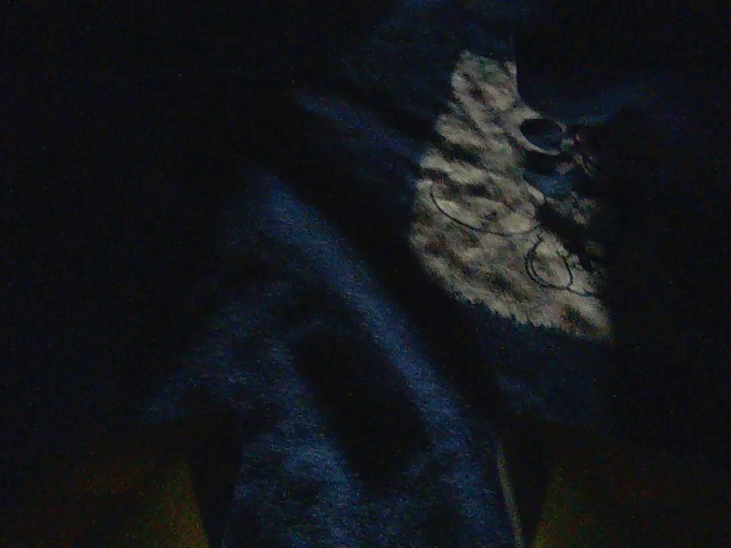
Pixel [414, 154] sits 20.5 centimetres from the camera.
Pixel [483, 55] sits 27.1 centimetres from the camera.
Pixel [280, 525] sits 11.2 centimetres from the camera.
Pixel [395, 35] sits 26.5 centimetres from the camera.
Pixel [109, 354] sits 12.8 centimetres from the camera.
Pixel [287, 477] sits 11.8 centimetres from the camera.
